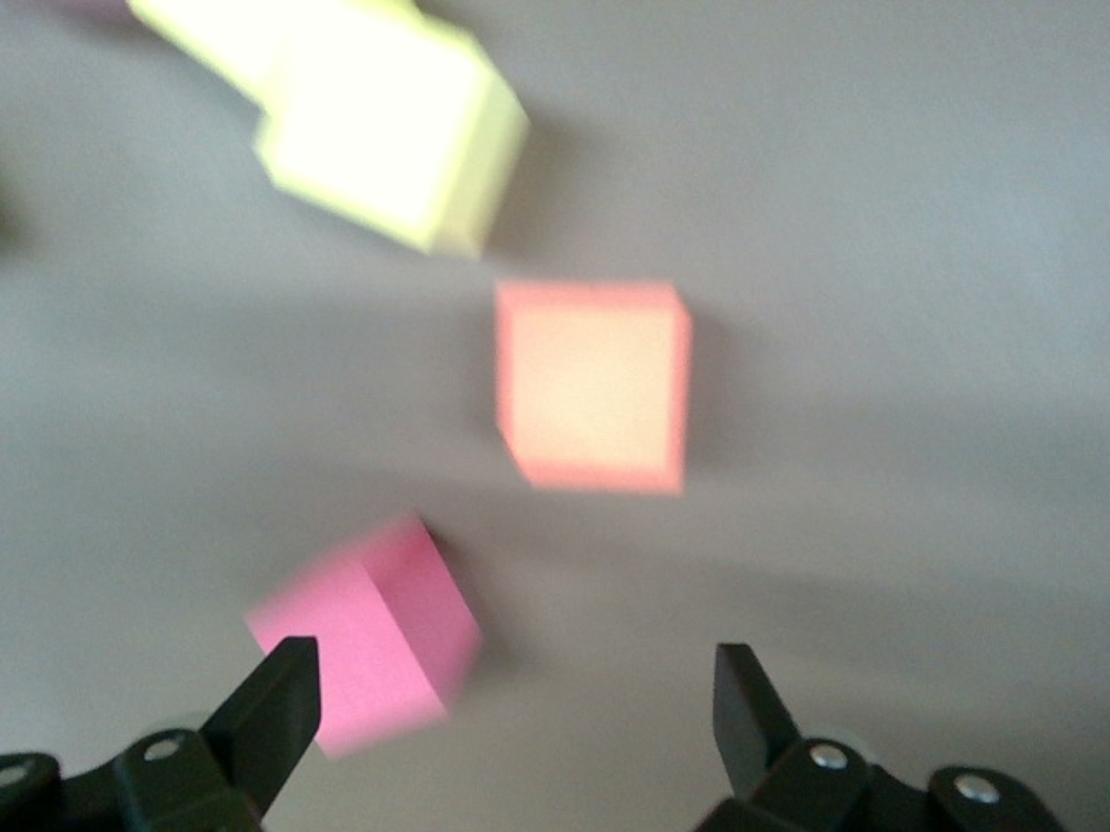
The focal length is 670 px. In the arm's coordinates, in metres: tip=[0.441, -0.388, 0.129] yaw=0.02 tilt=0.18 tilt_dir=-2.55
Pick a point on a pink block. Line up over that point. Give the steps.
Pink block: pixel (387, 614)
Going straight down, the gripper lands at: (583, 508)
Offset right in the picture ≈ -0.069 m
Offset up in the picture ≈ -0.026 m
Picture right, in the arm's axes = (cos(yaw), sin(yaw)) = (cos(0.02), sin(0.02)) = (1.000, 0.020)
Picture up, in the arm's axes = (-sin(yaw), cos(yaw)) = (-0.020, 1.000)
Move = offset right × picture right + offset up × picture up = -0.069 × (1.000, 0.020) + (-0.026) × (-0.020, 1.000) = (-0.068, -0.027) m
Goal = tip + move = (0.441, -0.388) + (-0.068, -0.027) = (0.373, -0.415) m
Length of the move = √((-0.068)² + (-0.027)²) = 0.073 m
Lined up already (within 0.02 m)? 0.073 ≥ 0.02, so no
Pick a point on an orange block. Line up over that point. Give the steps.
Orange block: pixel (592, 356)
Going straight down, the gripper lands at: (583, 508)
Offset right in the picture ≈ 0.010 m
Offset up in the picture ≈ 0.072 m
Picture right, in the arm's axes = (cos(yaw), sin(yaw)) = (cos(0.02), sin(0.02)) = (1.000, 0.020)
Picture up, in the arm's axes = (-sin(yaw), cos(yaw)) = (-0.020, 1.000)
Move = offset right × picture right + offset up × picture up = 0.010 × (1.000, 0.020) + 0.072 × (-0.020, 1.000) = (0.009, 0.072) m
Goal = tip + move = (0.441, -0.388) + (0.009, 0.072) = (0.450, -0.316) m
Length of the move = √(0.009² + 0.072²) = 0.073 m
Lined up already (within 0.02 m)? 0.073 ≥ 0.02, so no
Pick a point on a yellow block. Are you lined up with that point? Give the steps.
Yellow block: pixel (394, 129)
Going straight down, the gripper lands at: (583, 508)
Offset right in the picture ≈ -0.051 m
Offset up in the picture ≈ 0.145 m
Picture right, in the arm's axes = (cos(yaw), sin(yaw)) = (cos(0.02), sin(0.02)) = (1.000, 0.020)
Picture up, in the arm's axes = (-sin(yaw), cos(yaw)) = (-0.020, 1.000)
Move = offset right × picture right + offset up × picture up = -0.051 × (1.000, 0.020) + 0.145 × (-0.020, 1.000) = (-0.054, 0.144) m
Goal = tip + move = (0.441, -0.388) + (-0.054, 0.144) = (0.387, -0.244) m
Length of the move = √((-0.054)² + 0.144²) = 0.154 m
Lined up (within 0.02 m)? 0.154 ≥ 0.02, so no
